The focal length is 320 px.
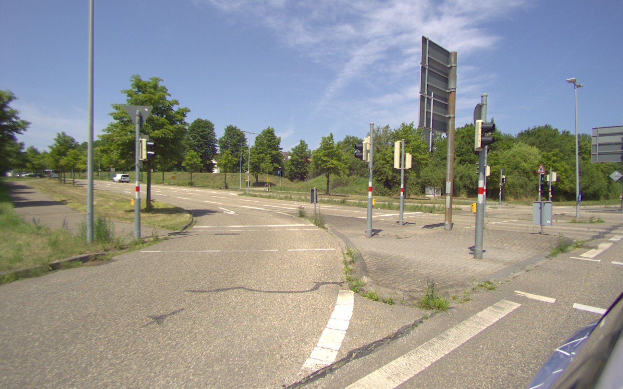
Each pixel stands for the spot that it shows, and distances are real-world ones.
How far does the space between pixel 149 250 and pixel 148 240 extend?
159 centimetres

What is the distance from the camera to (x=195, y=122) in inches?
3097

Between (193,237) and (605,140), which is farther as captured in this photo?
(605,140)

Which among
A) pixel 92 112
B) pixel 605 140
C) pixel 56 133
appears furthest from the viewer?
pixel 56 133

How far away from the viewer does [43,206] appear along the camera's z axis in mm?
20514

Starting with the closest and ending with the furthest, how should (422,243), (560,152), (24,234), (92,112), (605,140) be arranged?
1. (92,112)
2. (422,243)
3. (24,234)
4. (605,140)
5. (560,152)

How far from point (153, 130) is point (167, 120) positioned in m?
1.12

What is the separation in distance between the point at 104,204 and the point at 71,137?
42831 mm

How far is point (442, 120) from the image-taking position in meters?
12.0

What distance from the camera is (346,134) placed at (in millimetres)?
63079

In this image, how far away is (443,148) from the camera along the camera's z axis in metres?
49.0

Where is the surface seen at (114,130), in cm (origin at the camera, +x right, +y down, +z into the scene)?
(-991, -300, 1652)

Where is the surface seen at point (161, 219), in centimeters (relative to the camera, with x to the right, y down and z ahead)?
(-647, 121, 1428)

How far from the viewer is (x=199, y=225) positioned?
1389 cm

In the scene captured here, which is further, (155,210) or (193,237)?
(155,210)

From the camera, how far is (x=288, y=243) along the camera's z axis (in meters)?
9.05

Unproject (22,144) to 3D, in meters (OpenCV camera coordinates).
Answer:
(-69.04, -10.75, 78.22)

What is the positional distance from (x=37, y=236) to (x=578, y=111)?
24.4 m

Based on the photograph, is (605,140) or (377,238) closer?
(377,238)

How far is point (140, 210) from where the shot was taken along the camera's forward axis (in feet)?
58.2

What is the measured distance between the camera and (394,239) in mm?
9573

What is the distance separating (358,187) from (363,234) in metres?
39.0

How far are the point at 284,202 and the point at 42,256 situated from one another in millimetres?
22318
